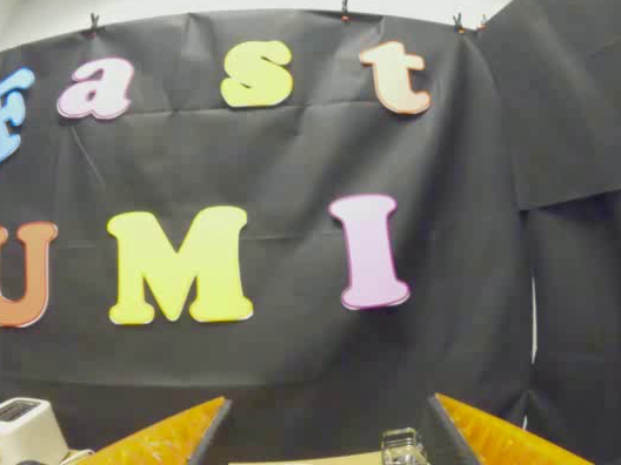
What is the depth value of pixel (526, 365)? (Unit: m)
=> In this image, the depth of pixel (526, 365) is roughly 0.822 m.
how about pixel (152, 323), is it farther than 0.4 m from the camera
Write 1 for yes and 0 for no.
=> 1
How much deeper does pixel (117, 397) sit in the image than pixel (616, 381)? (Unit: m)
=> From the camera, pixel (117, 397) is more distant than pixel (616, 381) by 0.226 m.
Give the 3D distance separating pixel (117, 397) and pixel (47, 96). (Unit: m)
=> The actual distance between pixel (117, 397) and pixel (47, 96) is close to 0.978 m.
Pixel (235, 25) nearer to the lens than pixel (47, 96)? Write 1 for yes and 0 for no.
=> 0
What's the camera depth reading for pixel (1, 282)? (Unit: m)
=> The z-distance from the camera to pixel (1, 282) is 0.750 m.
